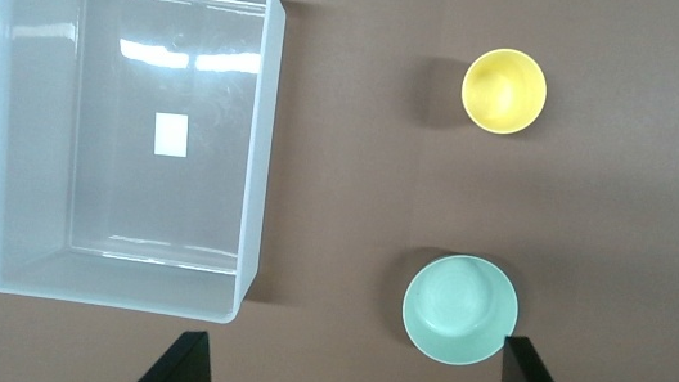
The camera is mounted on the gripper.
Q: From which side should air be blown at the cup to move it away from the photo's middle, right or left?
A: Left.
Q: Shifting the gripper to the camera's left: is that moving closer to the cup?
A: No.
